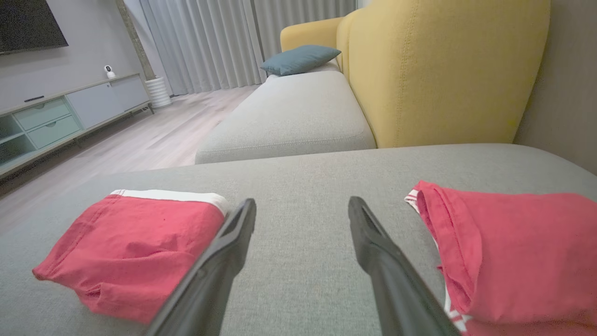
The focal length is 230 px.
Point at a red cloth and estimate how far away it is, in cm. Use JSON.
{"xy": [127, 250], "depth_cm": 23.3}
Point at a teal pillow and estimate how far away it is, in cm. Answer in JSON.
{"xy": [299, 59], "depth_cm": 157.7}
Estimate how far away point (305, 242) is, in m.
0.269
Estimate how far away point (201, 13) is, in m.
3.194
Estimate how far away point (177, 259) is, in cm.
23.5
